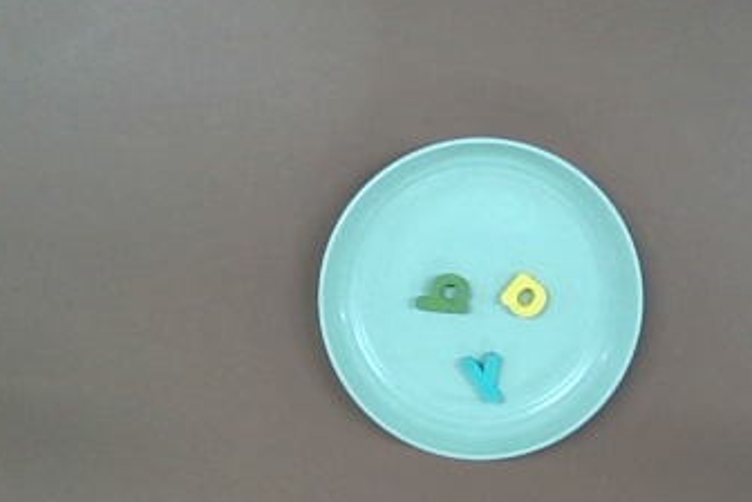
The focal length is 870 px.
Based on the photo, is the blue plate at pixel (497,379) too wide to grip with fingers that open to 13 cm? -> Yes
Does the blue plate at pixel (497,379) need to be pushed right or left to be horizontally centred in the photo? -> Left
